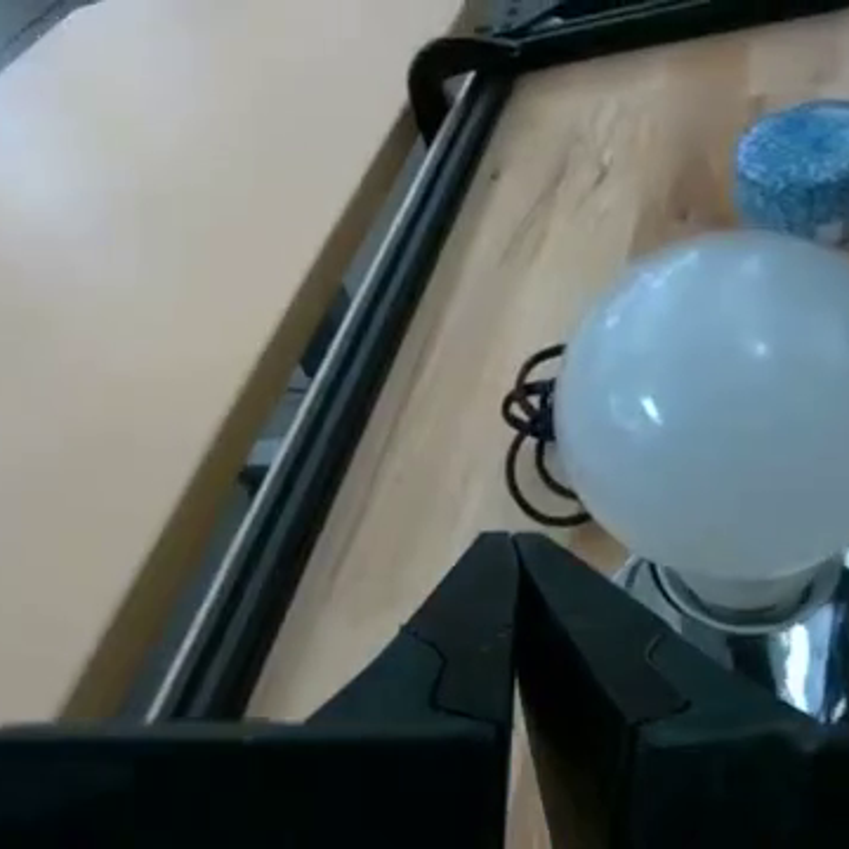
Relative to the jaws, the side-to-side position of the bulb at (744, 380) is 0.033 meters to the right.
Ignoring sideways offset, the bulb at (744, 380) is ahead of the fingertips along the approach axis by 0.009 meters.
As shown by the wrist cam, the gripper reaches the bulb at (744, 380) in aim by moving up.
